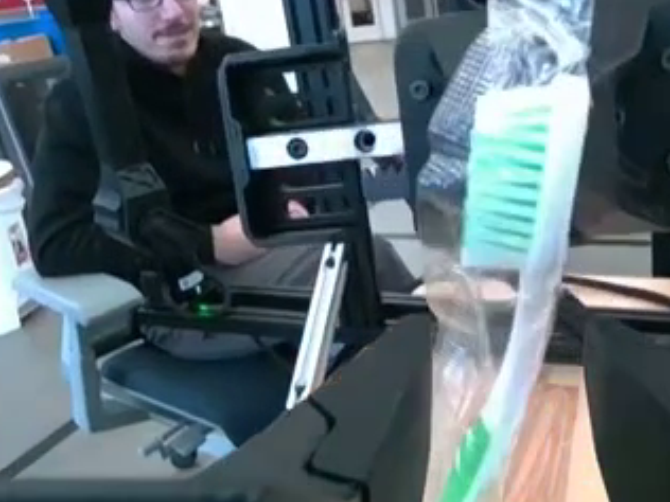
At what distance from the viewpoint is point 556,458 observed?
1.554ft

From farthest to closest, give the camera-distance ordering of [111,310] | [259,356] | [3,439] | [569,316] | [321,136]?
1. [3,439]
2. [259,356]
3. [111,310]
4. [569,316]
5. [321,136]

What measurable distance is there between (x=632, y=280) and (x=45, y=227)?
0.94 metres

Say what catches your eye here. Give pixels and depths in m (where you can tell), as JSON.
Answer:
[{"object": "wrapped green toothbrush", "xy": [512, 223], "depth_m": 0.103}, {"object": "seated person", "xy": [147, 117]}]

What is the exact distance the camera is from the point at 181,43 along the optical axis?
3.849 feet

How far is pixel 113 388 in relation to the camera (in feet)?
4.58

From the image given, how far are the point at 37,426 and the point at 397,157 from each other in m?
2.31

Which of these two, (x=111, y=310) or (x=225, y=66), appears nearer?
(x=225, y=66)

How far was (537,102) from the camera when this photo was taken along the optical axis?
0.10m

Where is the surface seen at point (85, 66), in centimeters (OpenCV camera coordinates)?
(-24.3, -18.4, 72.1)

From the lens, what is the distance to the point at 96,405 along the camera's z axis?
4.560ft

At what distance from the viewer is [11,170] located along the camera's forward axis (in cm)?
286.1

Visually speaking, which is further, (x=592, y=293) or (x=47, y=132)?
(x=47, y=132)

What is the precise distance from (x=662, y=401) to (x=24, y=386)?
2.68 metres

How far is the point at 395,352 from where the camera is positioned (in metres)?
0.09

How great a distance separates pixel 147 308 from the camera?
80.7cm

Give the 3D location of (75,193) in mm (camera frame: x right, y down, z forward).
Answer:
(-413, -94, 1187)

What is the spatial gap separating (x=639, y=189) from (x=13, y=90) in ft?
4.35
